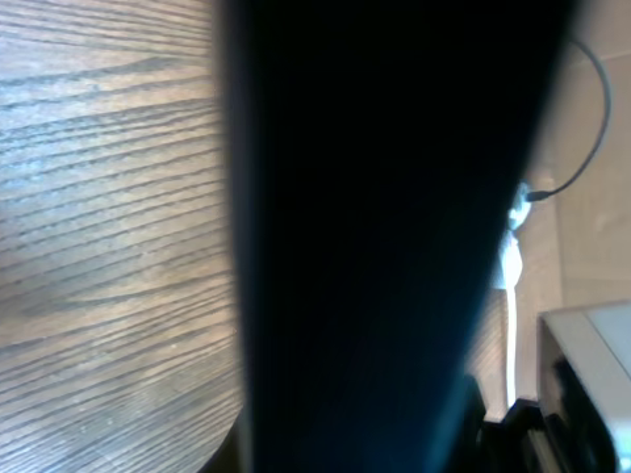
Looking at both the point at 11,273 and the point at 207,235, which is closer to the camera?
the point at 11,273

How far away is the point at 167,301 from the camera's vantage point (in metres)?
0.238

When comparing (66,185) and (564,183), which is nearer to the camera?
(66,185)

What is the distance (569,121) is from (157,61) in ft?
2.549

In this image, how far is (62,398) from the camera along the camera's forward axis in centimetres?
19.8

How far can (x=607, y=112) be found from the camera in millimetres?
733

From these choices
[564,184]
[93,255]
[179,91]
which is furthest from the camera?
[564,184]

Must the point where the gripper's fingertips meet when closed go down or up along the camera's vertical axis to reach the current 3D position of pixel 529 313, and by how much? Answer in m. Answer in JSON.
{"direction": "down", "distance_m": 0.089}

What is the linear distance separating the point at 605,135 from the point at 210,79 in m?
0.742

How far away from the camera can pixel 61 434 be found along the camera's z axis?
0.197m

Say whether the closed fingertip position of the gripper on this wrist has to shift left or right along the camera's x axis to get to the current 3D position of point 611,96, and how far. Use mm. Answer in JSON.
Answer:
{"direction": "right", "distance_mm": 497}

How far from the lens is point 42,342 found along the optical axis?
0.192 metres

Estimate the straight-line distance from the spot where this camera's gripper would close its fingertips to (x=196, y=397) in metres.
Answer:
0.180

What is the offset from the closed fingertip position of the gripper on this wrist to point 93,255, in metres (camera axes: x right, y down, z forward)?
(-0.107, -0.024, 0.115)

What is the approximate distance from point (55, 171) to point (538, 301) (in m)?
0.748

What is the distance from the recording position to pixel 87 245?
0.207 m

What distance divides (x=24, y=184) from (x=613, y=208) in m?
0.871

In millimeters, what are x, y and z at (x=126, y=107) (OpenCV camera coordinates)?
(-101, -69, 224)

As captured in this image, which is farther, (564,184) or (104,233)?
(564,184)

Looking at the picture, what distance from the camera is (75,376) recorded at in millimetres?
202

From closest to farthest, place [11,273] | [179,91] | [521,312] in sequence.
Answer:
1. [11,273]
2. [179,91]
3. [521,312]

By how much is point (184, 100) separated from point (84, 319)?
13.5cm

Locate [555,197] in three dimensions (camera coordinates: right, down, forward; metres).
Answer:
(0.451, -0.073, 0.821)

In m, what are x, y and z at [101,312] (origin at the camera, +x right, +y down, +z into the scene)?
(-0.109, 0.039, 0.212)

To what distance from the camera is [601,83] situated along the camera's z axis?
0.736 metres

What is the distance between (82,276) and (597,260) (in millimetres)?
871

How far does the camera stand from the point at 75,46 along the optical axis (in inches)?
8.09
